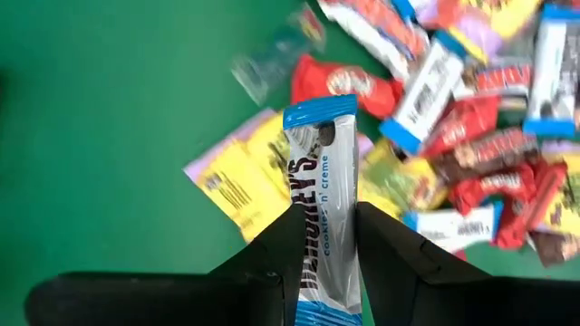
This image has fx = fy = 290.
Estimate the real-world distance between the blue-and-white candy bar near (x=322, y=181) and the spot at pixel (x=176, y=52).

about 16.0 cm

Give me the range from the camera to the blue-and-white candy bar near (x=322, y=181).

about 11.1 cm

What distance separates the spot at pixel (x=69, y=39) from the camera?

about 19.7 cm

Find the depth of the spot at pixel (x=344, y=83).

about 20.9 cm

How far into the scene is the spot at pixel (x=548, y=152), counting from the camera?

about 25.5 cm

What's the depth of the spot at pixel (x=176, y=52) in this frame?

about 20.8 cm

Give me the depth of the spot at pixel (x=235, y=113).

about 22.0 cm

Depth of the spot at pixel (x=279, y=62) from the viewer?

about 21.8 cm

